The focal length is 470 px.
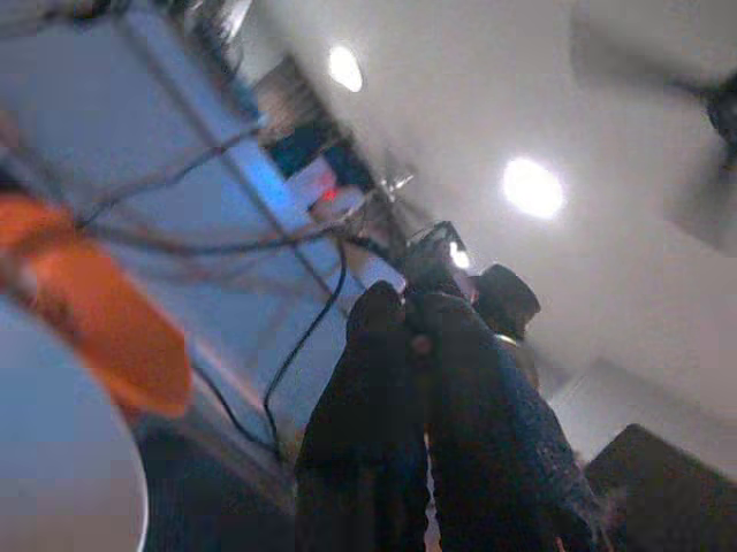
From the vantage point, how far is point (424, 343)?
81mm

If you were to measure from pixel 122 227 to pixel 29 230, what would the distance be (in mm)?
128

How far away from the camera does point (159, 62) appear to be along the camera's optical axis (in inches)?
17.19

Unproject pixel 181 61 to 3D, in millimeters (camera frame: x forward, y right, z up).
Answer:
(441, -183, 211)

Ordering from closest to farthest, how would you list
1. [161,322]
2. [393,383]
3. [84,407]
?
1. [393,383]
2. [84,407]
3. [161,322]

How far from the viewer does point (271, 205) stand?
1.689 ft

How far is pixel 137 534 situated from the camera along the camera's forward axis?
0.179m

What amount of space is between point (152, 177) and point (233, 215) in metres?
0.088

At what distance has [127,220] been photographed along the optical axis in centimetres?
47.5

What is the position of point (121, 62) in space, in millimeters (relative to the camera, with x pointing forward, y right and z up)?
(432, -235, 206)

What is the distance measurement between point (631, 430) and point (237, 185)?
2.222 feet

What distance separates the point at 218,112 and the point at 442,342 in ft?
1.504

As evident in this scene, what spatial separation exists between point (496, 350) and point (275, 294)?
50.5 centimetres

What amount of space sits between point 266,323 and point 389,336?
1.662ft

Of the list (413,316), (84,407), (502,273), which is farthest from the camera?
(502,273)

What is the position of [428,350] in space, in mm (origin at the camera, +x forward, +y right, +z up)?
(79, 10, -12)

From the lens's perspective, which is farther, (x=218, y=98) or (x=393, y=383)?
(x=218, y=98)

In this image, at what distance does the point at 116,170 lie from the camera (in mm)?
456

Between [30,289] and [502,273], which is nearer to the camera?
[30,289]

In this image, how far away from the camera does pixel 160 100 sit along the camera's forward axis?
452mm

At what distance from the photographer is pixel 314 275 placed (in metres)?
0.563

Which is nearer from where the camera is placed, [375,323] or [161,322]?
[375,323]

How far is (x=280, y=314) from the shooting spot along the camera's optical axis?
567 mm
